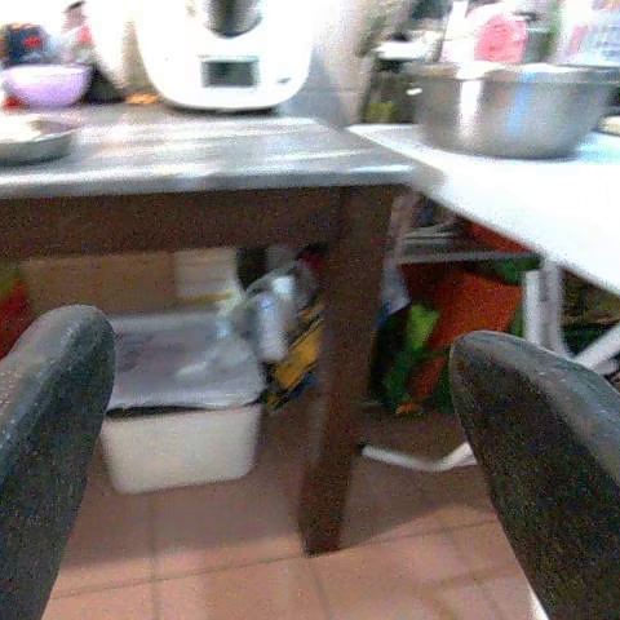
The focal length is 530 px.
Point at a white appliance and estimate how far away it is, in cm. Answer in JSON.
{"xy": [216, 54], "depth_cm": 88.7}
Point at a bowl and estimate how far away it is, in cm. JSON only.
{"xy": [38, 84], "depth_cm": 90.3}
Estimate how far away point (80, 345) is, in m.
0.084
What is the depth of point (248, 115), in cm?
88.5
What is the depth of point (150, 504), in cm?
105.8
